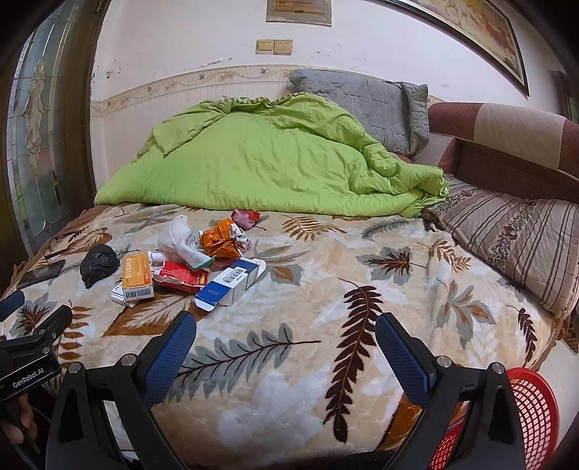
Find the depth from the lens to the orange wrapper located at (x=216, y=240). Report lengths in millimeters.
Close to 337 mm.
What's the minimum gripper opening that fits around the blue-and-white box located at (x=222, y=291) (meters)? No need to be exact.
roughly 0.04 m
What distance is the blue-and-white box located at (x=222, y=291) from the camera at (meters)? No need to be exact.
Depth: 0.26 m.
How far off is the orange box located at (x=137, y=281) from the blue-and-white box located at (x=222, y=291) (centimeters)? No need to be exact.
roughly 12 cm
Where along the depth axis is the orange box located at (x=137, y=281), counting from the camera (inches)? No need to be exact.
Close to 10 in.
